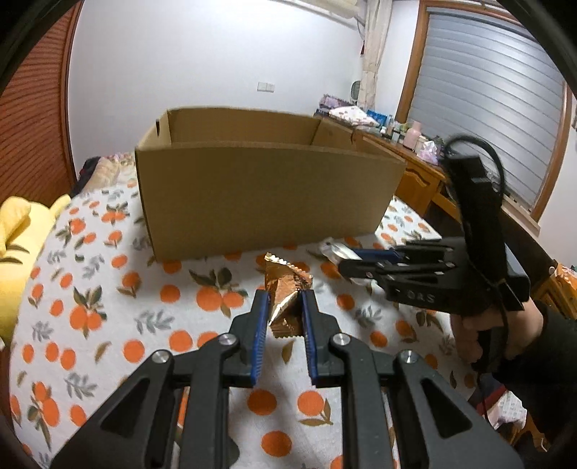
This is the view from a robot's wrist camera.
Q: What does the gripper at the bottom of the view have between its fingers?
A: It is holding a small, shiny, copper-brown item.
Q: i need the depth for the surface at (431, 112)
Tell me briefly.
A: 1372 mm or so.
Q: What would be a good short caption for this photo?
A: Two grippers working near an open box
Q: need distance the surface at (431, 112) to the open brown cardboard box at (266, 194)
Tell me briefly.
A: About 2011 mm apart.
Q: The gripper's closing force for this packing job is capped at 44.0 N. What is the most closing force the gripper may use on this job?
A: 44.0 N
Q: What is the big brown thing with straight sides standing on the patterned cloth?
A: A cardboard box
